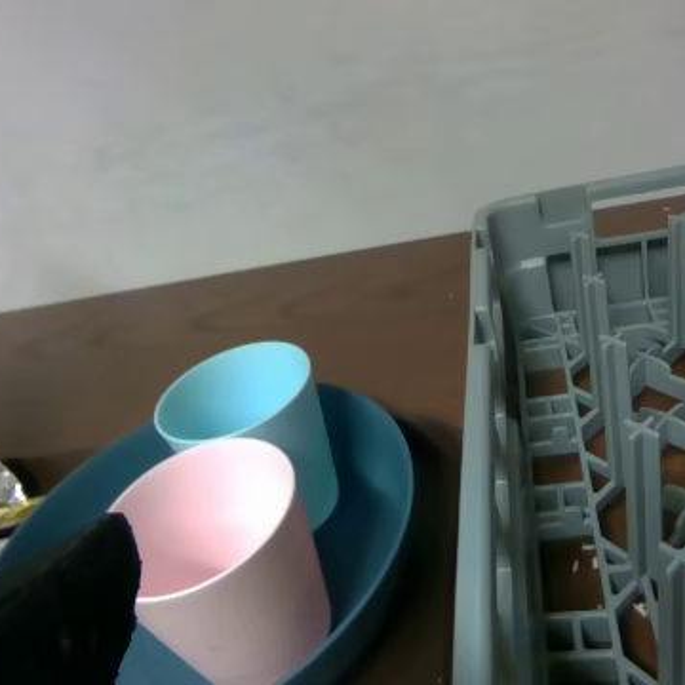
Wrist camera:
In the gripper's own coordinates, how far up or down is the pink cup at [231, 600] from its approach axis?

8.6 cm down

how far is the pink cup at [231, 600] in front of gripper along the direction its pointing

Approximately 7.1 cm

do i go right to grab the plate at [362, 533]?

No

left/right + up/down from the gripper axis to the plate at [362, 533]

3.1 cm left; 14.4 cm down

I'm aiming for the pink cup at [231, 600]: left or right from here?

Left

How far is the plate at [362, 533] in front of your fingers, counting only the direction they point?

Approximately 16.8 cm

